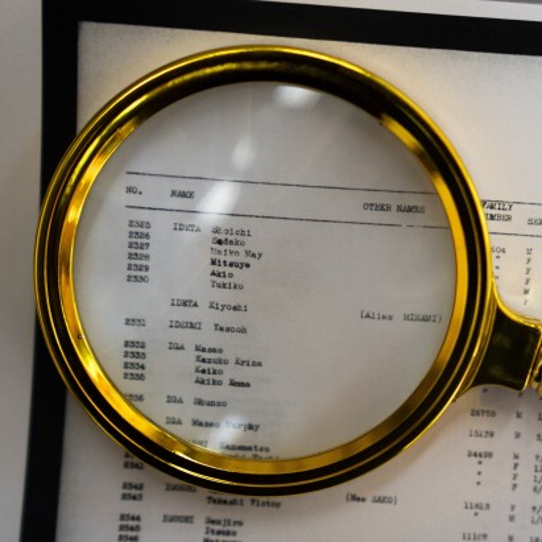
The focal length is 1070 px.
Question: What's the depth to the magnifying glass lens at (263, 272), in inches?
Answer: That's 8.6 inches.

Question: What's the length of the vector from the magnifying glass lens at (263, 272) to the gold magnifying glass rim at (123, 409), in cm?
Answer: Best guess: 3.9 centimetres.

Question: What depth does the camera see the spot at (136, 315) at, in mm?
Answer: Around 217 millimetres.

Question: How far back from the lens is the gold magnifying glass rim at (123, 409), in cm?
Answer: Close to 21.3 centimetres.

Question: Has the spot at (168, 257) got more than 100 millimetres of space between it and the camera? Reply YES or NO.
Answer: YES

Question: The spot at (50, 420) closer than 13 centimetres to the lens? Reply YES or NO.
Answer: NO

